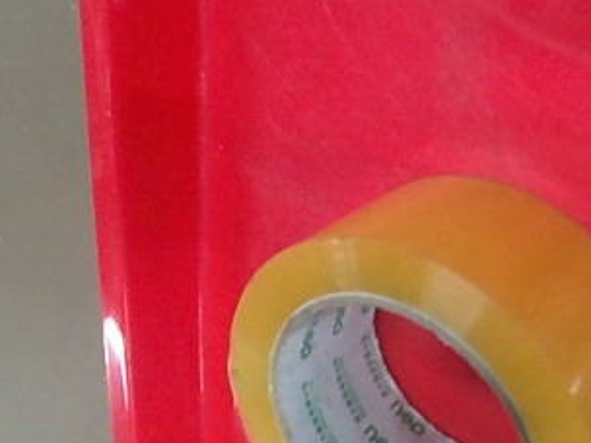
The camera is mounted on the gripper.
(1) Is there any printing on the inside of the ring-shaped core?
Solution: Yes, there is printing on the inside of the core.
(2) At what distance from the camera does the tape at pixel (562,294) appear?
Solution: about 169mm
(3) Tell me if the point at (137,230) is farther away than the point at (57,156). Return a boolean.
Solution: false
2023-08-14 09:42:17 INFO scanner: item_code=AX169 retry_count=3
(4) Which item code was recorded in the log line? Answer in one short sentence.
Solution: The item code recorded was AX169.
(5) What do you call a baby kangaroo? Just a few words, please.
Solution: A joey
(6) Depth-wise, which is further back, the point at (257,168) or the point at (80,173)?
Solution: the point at (80,173)
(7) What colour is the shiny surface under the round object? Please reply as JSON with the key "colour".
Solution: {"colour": "red"}
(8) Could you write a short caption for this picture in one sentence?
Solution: A roll of packing tape rests on a glossy surface, with its printed core in view.
